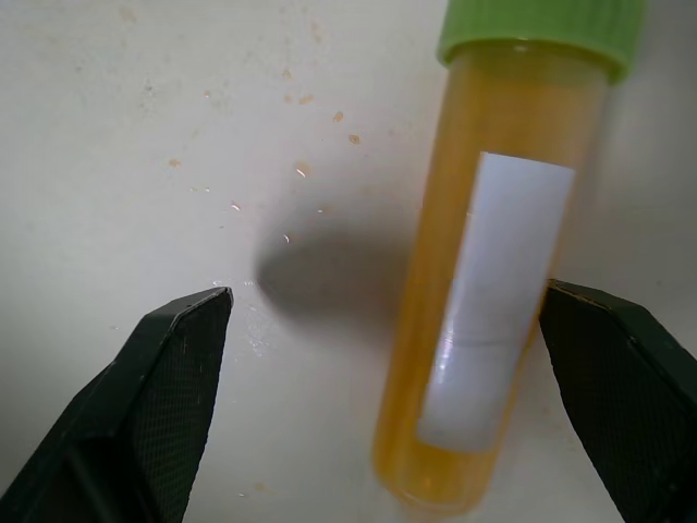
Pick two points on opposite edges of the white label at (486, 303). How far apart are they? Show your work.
True size ≈ 1.7 cm
Edge pixels: (450, 295), (534, 315)
Size in pixels = √((534 - 450)² + (315 - 295)²) = 86 px
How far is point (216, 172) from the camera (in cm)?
11.2
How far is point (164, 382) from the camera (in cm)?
6.5
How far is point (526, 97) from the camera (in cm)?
7.2
